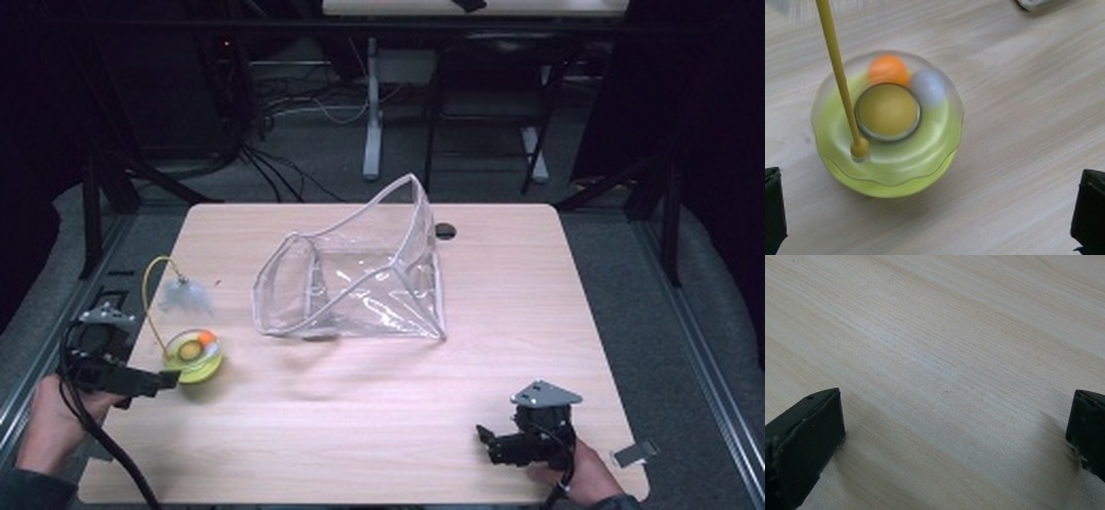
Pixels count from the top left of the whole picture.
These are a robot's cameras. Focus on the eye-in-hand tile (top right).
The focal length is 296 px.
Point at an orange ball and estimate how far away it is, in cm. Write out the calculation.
Pixel: (889, 69)
Edge pixels: (868, 69), (907, 69)
Apparent size = 907 - 868 = 39 px
Real size: about 2.2 cm
Depth = focal length * real size / apparent size = 296 * 2.2 / 39 = 16.7 cm
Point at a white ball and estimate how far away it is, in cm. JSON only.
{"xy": [925, 88], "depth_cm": 16.7}
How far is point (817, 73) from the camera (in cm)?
22.9
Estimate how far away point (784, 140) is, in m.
0.21
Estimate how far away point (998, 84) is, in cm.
23.7
